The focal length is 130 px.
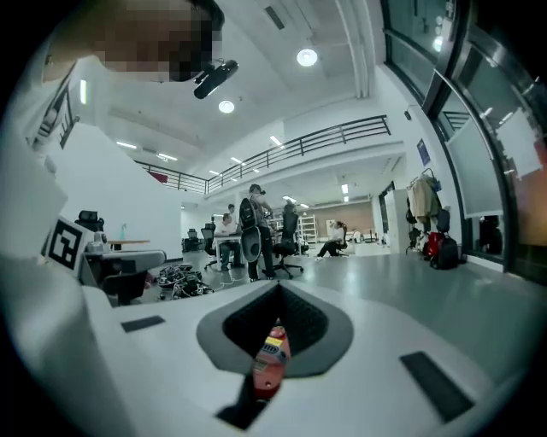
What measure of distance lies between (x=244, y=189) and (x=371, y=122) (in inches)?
188.86

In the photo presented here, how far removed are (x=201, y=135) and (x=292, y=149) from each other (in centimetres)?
487.0

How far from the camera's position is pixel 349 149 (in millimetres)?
2871

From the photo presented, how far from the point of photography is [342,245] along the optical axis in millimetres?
3782

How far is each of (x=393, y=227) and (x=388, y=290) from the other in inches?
111.04

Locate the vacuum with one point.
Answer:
[267,358]

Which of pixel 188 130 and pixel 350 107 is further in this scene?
pixel 188 130

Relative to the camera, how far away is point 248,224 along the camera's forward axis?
1756mm

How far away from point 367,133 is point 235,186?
4.921 meters

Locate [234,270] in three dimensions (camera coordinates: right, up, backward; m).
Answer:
(-0.957, -1.166, -2.600)

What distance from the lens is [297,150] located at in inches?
154.94

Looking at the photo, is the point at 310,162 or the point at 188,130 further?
the point at 188,130

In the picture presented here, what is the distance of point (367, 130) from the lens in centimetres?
279.7

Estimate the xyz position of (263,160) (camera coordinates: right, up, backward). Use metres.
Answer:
(-0.579, 2.211, -4.737)

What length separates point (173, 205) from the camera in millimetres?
3572

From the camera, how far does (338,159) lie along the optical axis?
121.25 inches

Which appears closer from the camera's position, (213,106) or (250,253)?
(250,253)

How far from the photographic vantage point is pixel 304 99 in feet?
11.686
